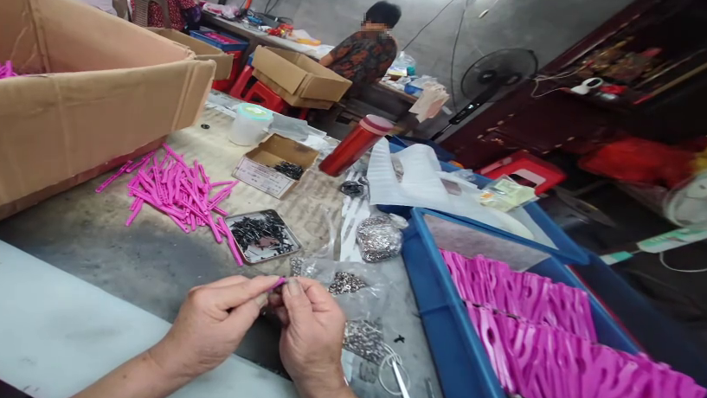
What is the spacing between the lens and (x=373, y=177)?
2.135 ft

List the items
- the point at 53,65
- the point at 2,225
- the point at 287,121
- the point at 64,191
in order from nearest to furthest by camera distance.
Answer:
the point at 2,225, the point at 64,191, the point at 53,65, the point at 287,121

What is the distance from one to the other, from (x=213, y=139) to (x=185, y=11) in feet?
6.537

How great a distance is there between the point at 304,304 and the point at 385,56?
1912mm

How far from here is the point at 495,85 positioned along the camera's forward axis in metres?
2.286

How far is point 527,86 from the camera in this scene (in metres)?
2.342

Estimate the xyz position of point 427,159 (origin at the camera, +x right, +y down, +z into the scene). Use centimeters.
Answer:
(16.9, -13.4, 76.3)

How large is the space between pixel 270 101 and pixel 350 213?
1188 millimetres

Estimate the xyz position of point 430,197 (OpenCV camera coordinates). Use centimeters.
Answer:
(14.3, -0.9, 64.2)

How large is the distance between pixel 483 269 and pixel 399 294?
14.0cm

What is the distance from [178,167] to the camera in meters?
0.387

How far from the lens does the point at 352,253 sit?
500 mm

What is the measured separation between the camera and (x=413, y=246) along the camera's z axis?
55.1 centimetres

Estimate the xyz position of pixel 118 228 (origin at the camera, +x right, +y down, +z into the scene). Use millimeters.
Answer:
(-289, 57, 276)

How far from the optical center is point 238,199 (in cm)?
43.6

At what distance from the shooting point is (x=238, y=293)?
0.229 metres

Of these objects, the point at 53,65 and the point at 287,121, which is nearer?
the point at 53,65

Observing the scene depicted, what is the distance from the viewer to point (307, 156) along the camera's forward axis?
595mm

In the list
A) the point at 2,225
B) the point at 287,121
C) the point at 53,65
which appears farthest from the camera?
the point at 287,121

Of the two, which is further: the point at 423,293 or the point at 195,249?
the point at 423,293

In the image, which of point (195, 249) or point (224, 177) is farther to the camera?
point (224, 177)

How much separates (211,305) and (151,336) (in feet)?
0.307

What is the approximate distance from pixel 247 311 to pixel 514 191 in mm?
835
